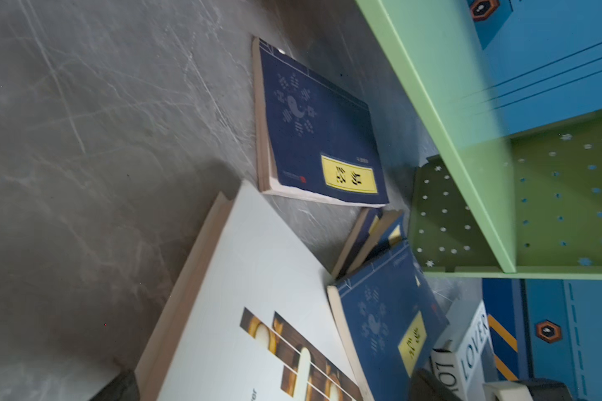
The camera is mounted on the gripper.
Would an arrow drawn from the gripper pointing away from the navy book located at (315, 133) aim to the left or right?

left

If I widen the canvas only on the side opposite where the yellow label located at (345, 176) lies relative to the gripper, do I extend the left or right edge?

left

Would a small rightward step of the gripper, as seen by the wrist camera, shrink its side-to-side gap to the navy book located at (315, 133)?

yes

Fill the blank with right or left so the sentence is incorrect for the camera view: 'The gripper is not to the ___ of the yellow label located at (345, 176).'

left

